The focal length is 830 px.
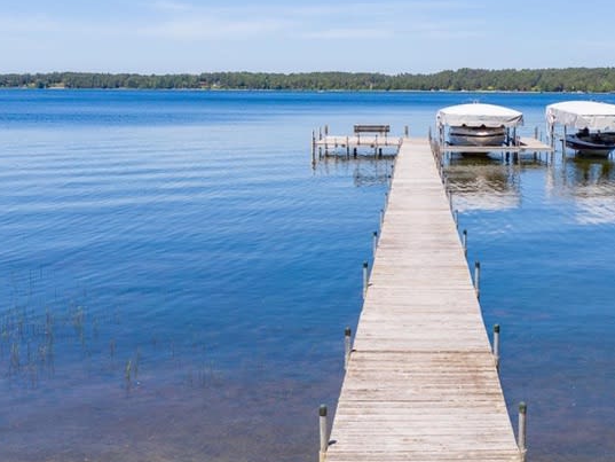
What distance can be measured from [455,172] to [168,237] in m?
22.9

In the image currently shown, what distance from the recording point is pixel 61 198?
38.0 metres

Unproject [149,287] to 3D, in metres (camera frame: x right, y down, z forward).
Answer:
(-4.08, 1.44, 22.63)

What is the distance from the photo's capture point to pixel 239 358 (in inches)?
673

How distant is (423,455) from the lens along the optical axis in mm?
10461

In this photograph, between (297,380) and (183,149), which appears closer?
(297,380)

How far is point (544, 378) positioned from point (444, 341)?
7.78ft

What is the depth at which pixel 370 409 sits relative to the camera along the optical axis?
11.9 m

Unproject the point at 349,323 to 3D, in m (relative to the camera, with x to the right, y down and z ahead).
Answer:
(0.99, 2.10, 19.03)

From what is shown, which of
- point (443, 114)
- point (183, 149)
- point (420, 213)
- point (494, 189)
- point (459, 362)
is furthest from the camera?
point (183, 149)

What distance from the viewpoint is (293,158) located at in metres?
56.8

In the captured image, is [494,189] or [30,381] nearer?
[30,381]

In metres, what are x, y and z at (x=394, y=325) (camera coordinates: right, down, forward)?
(1.65, 1.75, 15.57)

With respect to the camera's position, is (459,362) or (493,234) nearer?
(459,362)

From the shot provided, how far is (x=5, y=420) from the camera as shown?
14693 mm

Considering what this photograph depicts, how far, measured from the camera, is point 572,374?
15.6 m

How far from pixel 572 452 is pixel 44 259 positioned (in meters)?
17.9

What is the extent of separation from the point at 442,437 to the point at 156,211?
2485 centimetres

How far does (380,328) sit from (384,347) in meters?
1.08

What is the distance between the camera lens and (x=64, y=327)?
63.6 ft

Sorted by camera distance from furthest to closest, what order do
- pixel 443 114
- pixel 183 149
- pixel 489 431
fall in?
pixel 183 149
pixel 443 114
pixel 489 431

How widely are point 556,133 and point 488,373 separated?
6648cm

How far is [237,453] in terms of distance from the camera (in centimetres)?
1308
